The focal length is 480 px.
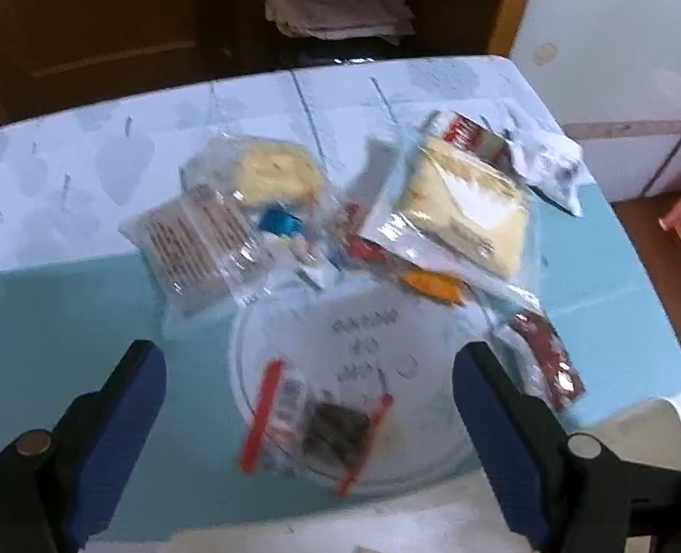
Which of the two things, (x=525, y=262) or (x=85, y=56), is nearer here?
(x=525, y=262)

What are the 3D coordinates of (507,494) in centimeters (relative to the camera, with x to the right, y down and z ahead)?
(3.3, 4.3, 8.3)

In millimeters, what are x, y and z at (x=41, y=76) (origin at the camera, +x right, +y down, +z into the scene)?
(-906, -594, 1144)

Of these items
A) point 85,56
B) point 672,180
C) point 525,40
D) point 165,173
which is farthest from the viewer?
point 672,180

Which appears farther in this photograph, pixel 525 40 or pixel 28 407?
pixel 525 40

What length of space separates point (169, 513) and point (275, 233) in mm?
220

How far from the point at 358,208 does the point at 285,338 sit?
11.3 cm

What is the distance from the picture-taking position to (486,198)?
1.203ft

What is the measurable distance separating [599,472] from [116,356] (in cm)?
33.5

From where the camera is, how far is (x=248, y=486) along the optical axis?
0.294 m

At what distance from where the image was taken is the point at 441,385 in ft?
1.107

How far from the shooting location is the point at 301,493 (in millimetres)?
295

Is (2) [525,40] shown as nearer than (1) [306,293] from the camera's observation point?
No

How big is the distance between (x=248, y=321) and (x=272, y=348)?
28 millimetres

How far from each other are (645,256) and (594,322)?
3.708 feet

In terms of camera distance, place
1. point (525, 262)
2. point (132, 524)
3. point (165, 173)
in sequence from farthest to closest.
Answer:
point (165, 173)
point (525, 262)
point (132, 524)

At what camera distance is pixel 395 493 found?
0.979 feet

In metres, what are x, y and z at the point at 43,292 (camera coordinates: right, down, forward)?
(-0.247, 0.019, 0.344)

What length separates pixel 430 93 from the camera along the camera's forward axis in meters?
0.486

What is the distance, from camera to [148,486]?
11.27 inches

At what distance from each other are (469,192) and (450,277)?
0.069 m

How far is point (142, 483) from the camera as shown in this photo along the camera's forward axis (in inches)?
11.27

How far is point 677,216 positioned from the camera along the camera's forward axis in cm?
120.9
